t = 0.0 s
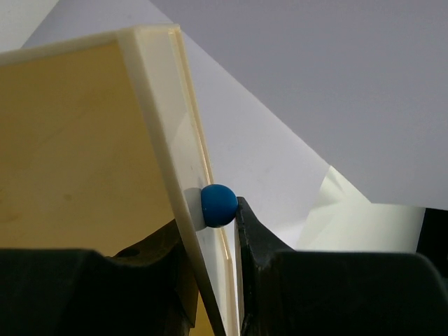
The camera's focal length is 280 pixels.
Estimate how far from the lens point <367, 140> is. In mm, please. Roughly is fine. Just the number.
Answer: 720
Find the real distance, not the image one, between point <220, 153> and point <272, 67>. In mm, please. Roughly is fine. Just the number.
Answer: 235
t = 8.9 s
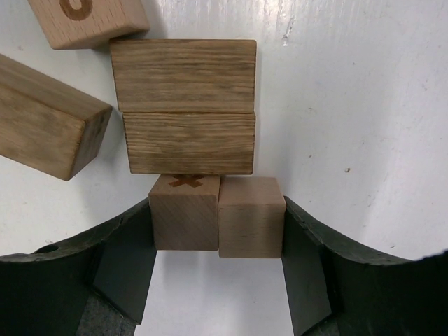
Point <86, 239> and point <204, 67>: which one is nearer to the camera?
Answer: point <86, 239>
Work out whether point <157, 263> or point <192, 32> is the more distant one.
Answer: point <157, 263>
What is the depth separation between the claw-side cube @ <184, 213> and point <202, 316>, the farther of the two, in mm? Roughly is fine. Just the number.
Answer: 72
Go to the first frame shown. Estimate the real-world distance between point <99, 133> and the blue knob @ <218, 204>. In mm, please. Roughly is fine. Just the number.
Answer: 87
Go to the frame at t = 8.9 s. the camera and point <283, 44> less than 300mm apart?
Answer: yes
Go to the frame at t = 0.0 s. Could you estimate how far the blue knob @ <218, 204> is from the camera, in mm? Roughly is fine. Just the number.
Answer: 122
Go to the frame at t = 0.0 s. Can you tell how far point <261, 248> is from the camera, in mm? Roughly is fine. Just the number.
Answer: 77
